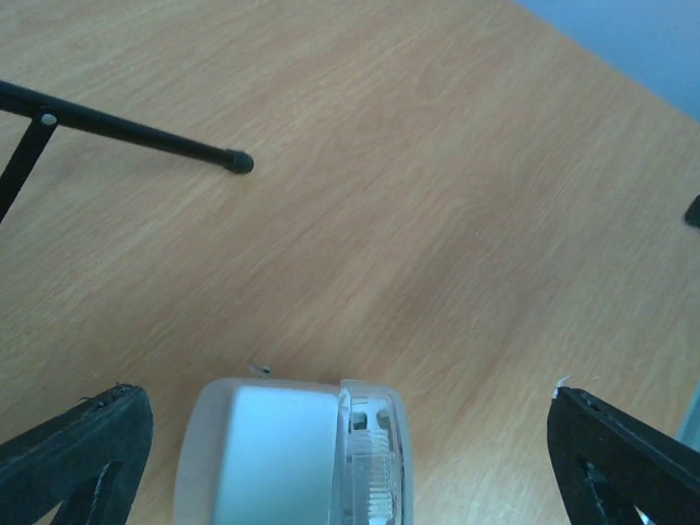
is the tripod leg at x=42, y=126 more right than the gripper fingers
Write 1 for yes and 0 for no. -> 0
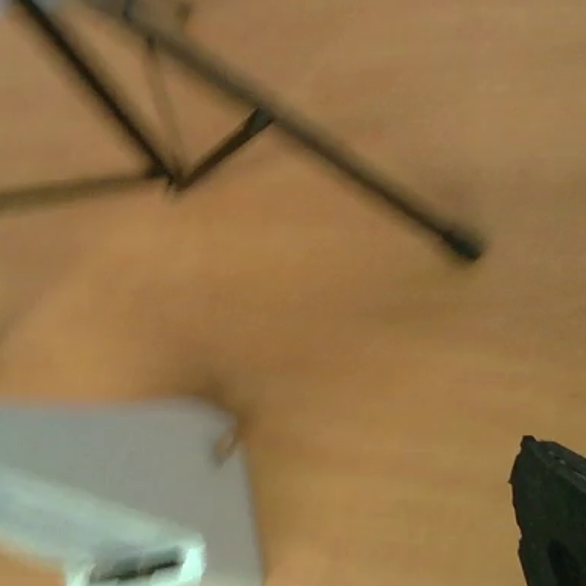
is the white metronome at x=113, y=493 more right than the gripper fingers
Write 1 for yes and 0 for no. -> 0
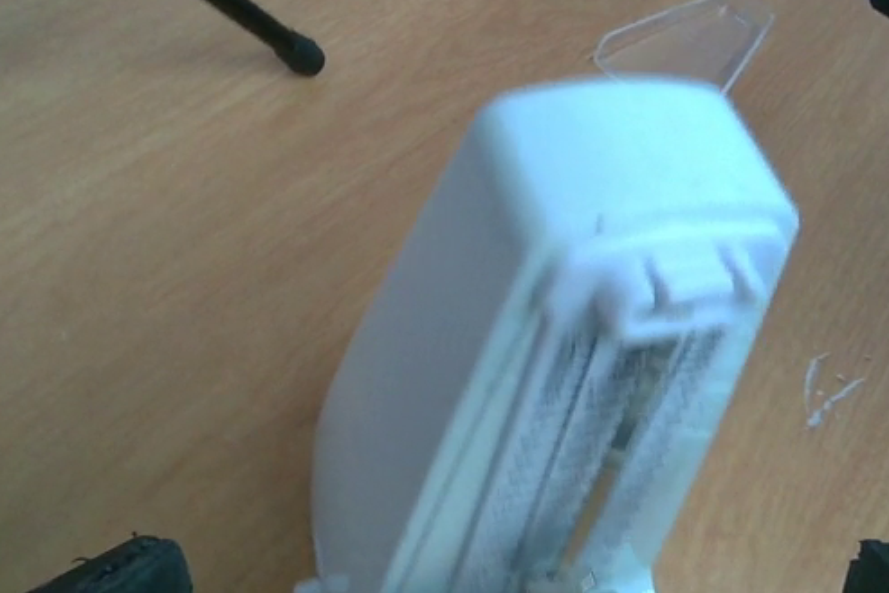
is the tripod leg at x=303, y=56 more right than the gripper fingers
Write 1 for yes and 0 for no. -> 0
